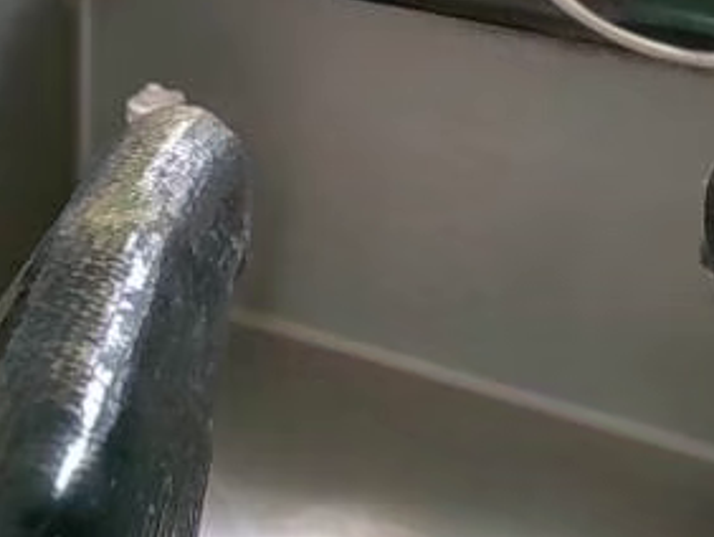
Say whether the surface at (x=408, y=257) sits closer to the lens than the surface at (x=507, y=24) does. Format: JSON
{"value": false}
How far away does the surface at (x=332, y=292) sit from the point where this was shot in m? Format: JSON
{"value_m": 0.632}
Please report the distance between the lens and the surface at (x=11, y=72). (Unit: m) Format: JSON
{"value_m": 0.551}
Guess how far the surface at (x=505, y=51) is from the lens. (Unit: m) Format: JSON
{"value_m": 0.526}
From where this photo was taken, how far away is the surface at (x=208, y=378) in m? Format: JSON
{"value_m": 0.083}
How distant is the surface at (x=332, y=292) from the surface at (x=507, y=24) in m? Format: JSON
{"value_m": 0.204}
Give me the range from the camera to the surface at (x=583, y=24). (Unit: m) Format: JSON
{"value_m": 0.491}
